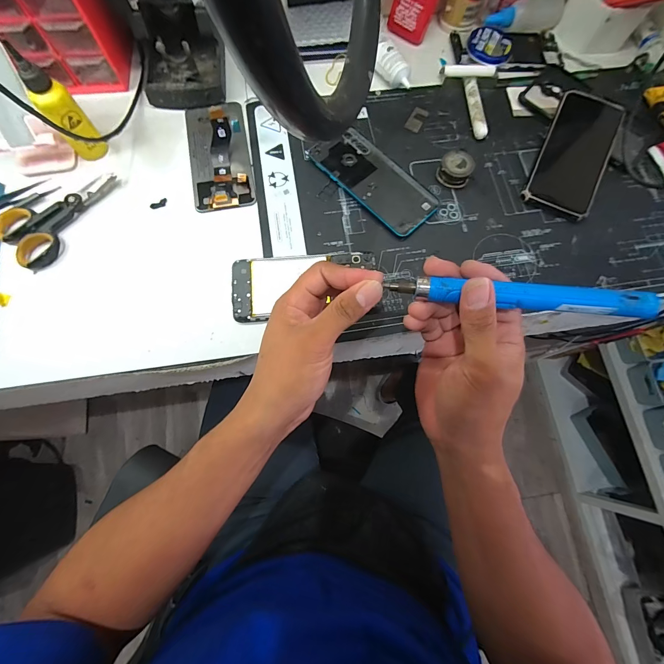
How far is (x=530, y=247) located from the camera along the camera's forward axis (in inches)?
15.59

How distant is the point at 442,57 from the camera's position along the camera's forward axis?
48.3 centimetres

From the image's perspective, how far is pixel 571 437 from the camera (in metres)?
1.07

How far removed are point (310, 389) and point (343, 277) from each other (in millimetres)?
87

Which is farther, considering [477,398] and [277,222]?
[277,222]

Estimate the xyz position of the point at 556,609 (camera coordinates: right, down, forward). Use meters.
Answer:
(0.181, 0.224, 0.268)

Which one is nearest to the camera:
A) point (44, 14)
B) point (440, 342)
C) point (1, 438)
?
point (440, 342)

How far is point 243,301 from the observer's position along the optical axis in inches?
13.93

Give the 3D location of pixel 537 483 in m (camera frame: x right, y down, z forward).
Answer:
(0.653, 0.480, 1.054)

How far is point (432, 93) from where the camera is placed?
45.7cm

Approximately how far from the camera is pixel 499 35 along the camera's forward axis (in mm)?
469

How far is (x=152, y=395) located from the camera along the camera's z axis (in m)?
1.03

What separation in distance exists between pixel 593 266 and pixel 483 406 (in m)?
0.29

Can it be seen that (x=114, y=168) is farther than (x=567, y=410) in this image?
No

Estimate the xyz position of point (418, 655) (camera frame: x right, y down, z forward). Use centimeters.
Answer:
(6.3, 23.7, 24.4)

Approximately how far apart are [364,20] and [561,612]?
444 millimetres

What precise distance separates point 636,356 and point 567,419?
0.34 m

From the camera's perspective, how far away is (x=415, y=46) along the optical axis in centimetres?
48.8

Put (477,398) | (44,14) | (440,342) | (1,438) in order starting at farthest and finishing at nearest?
(1,438)
(44,14)
(440,342)
(477,398)

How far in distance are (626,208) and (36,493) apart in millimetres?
1263

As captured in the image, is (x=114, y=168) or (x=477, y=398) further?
(x=114, y=168)

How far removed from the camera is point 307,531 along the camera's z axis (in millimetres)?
347

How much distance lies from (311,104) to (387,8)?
0.52m
